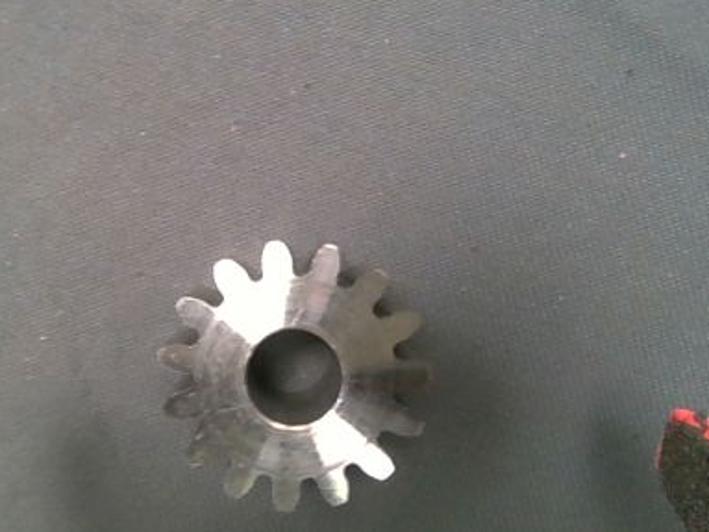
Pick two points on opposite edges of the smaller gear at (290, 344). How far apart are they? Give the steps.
Physical size ~ 3.7 cm
Edges: (280, 244), (305, 478)
Size in the image = sqrt((305 - 280)**2 + (478 - 244)**2) = 235 px
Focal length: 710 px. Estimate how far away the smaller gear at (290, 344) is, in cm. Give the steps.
Distance from the camera = focal length * physical size / size in the image = 710 * 3.7 / 235 = 11.2 cm
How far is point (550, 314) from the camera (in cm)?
13.3
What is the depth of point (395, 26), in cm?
13.2
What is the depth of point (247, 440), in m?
0.113
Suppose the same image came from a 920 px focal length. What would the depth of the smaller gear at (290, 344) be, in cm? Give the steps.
Distance from the camera = focal length * physical size / size in the image = 920 * 3.7 / 235 = 14.5 cm
